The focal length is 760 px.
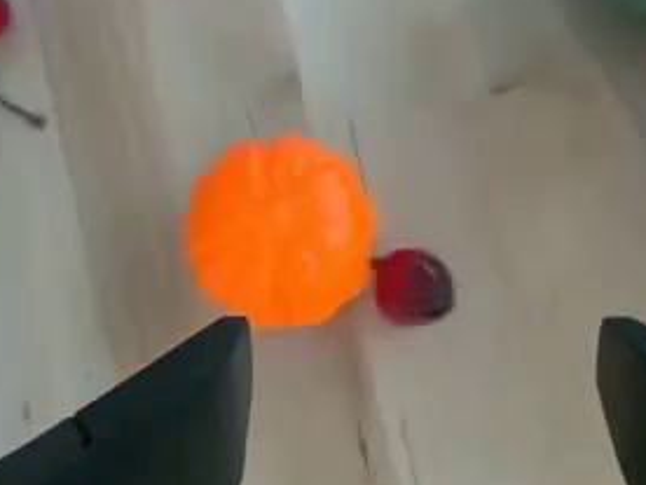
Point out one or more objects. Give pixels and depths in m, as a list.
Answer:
- orange toy pumpkin (279, 230): 0.193 m
- small dark-red cherry (410, 287): 0.206 m

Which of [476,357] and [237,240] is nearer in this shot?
[237,240]

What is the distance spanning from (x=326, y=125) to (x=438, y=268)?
5.8 centimetres

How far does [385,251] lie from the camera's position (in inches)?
8.89

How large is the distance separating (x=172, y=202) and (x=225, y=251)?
0.045 meters

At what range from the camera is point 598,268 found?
22.2cm

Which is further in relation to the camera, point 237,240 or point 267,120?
point 267,120

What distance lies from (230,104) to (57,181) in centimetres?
5.7

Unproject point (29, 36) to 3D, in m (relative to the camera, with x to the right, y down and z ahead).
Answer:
(-0.091, -0.064, 0.242)

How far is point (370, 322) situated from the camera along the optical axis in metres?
0.223

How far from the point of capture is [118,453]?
68mm

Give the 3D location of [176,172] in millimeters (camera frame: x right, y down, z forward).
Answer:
(-44, -21, 233)

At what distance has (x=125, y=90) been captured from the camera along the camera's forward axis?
0.238m

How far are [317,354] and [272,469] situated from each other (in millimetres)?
34

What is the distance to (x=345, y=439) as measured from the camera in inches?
8.59

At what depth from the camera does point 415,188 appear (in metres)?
0.229

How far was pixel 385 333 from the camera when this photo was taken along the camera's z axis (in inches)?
8.74
